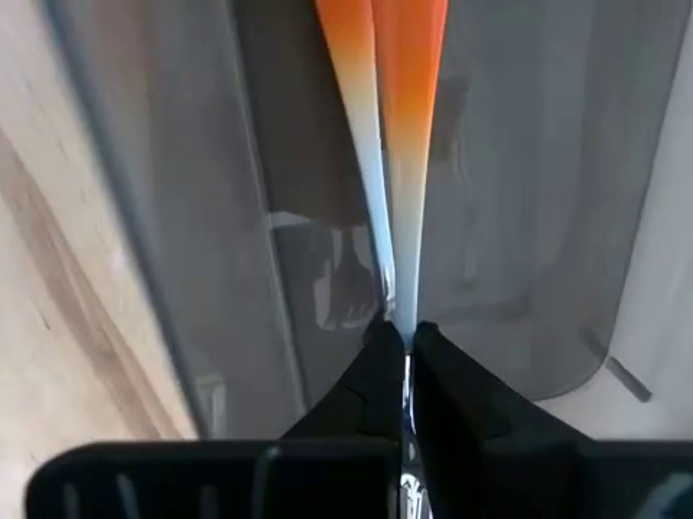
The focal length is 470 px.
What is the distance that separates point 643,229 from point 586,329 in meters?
0.044

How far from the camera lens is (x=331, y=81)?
12.0 cm

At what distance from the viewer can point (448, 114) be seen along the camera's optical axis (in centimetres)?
13.0

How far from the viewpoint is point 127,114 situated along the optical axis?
0.119 meters

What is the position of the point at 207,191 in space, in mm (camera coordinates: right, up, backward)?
(-38, 19, -131)

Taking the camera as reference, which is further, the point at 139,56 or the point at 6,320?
the point at 6,320

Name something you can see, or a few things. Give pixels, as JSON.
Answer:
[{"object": "orange-handled utensil", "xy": [391, 100]}]

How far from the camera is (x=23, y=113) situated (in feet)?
0.377

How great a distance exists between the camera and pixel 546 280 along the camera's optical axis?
0.164 meters

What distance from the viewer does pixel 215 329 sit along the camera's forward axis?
15.3cm

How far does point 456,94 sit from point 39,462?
0.610 ft

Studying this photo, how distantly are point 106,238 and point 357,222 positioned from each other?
0.233ft

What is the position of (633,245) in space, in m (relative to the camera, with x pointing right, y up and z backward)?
(0.103, 0.005, -0.163)

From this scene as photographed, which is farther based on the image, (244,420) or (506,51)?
(244,420)

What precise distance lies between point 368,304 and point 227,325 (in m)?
0.047

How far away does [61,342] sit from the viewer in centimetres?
14.7

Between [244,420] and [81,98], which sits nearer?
[81,98]

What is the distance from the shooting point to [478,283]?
0.525 feet
